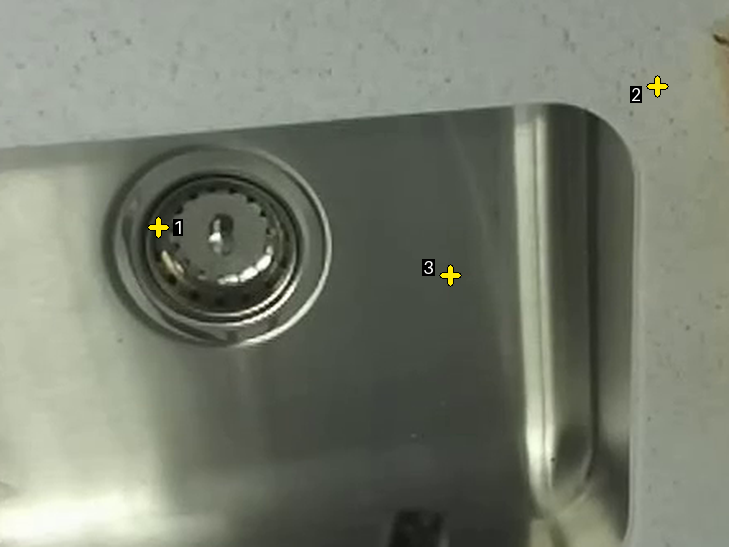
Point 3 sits 70.1 centimetres from the camera.
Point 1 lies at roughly 69.4 centimetres from the camera.
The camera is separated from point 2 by 51.5 centimetres.
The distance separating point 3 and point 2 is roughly 21.6 centimetres.
